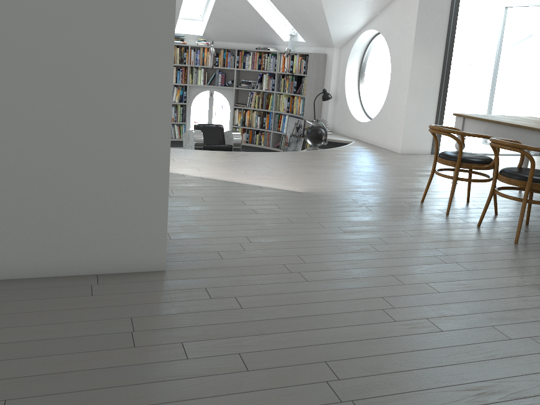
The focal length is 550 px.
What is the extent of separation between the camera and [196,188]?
497 cm

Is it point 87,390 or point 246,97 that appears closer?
point 87,390

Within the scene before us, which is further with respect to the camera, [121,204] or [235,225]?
[235,225]

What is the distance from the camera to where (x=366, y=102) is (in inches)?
905

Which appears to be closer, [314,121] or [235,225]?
[235,225]

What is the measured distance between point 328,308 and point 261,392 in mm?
808

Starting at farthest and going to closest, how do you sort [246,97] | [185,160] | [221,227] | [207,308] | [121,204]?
[246,97] > [185,160] > [221,227] > [121,204] > [207,308]

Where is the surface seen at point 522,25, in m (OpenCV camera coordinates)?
(16.76, -11.78, 36.06)

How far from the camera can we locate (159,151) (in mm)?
2880

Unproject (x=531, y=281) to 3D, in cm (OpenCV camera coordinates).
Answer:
(157, 47, 334)

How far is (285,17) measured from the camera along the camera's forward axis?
378 inches

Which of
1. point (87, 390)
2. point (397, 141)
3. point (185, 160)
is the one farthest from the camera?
point (397, 141)

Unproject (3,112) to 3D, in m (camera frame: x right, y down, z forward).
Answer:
(-1.27, -0.43, 2.59)

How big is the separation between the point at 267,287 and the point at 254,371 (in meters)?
0.81

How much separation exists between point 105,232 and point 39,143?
563 millimetres

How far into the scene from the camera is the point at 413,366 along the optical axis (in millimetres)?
2296

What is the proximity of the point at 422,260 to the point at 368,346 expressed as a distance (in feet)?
4.21

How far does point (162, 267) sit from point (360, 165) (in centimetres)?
410

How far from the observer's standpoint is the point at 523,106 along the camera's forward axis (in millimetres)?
27006

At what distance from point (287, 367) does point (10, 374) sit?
1033 millimetres

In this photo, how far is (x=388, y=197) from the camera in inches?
204

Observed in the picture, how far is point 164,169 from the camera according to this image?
9.57 ft

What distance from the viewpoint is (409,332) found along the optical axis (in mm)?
2579
